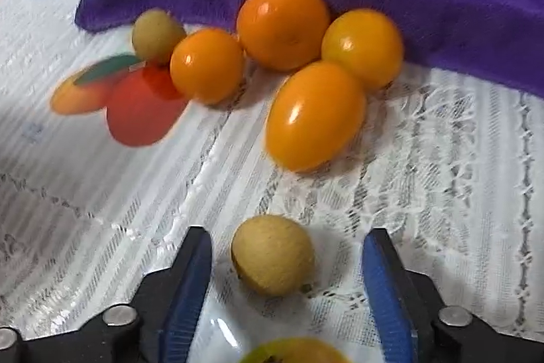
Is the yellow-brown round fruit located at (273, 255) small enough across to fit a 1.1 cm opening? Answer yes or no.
No

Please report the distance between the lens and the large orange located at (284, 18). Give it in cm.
15.8 cm

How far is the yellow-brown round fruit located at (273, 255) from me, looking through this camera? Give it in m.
0.108 m

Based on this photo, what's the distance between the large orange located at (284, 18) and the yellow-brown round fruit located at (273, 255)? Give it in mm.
94 mm

